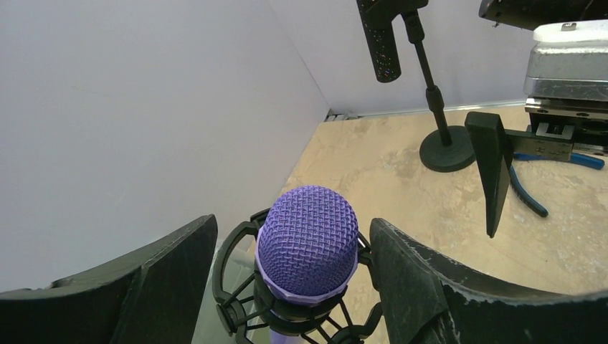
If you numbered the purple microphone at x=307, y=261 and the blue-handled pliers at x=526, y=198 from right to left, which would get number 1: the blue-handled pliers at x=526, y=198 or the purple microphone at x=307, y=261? the blue-handled pliers
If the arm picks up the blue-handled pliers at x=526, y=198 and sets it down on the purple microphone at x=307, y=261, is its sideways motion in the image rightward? no
